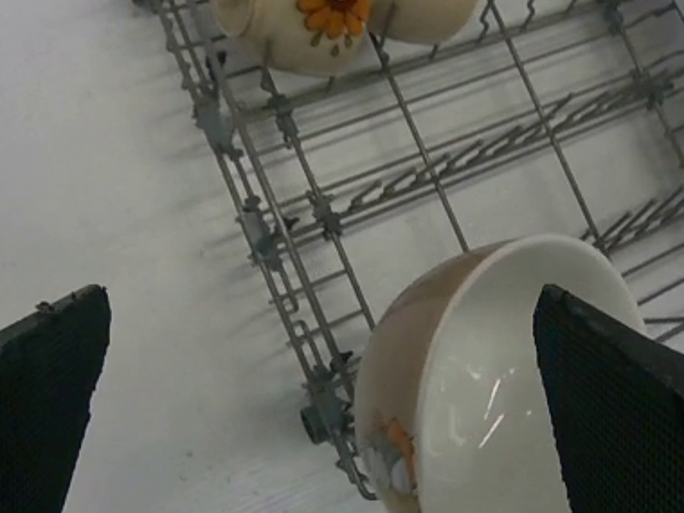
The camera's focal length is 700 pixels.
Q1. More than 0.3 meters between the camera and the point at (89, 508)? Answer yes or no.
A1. yes

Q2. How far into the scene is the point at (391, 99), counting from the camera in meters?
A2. 0.531

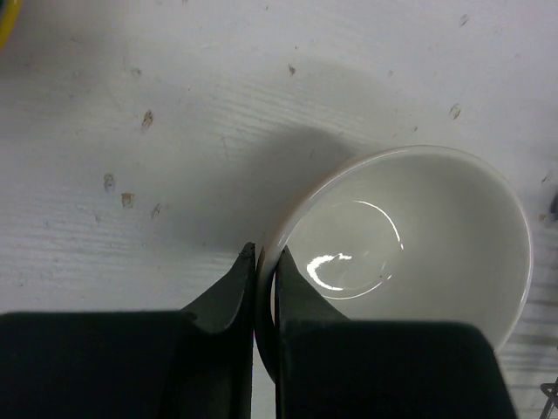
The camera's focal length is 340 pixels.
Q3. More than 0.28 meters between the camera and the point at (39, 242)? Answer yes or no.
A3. no

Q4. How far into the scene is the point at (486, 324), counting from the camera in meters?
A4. 0.151

